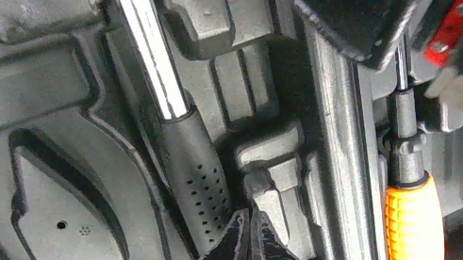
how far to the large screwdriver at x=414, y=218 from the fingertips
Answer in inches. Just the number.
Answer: 3.0
